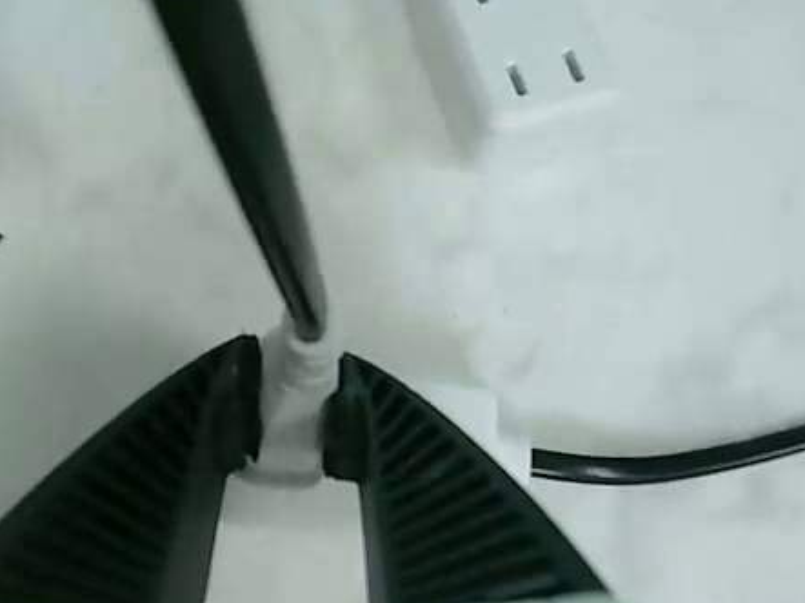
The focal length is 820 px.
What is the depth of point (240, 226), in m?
0.16
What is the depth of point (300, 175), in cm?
16.3
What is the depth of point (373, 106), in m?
0.17
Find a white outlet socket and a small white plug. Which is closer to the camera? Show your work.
White outlet socket: at (504, 20), depth ≈ 16.5 cm
Small white plug: at (293, 427), depth ≈ 12.4 cm
Depths: 12.4 < 16.5
Closer to the camera: small white plug
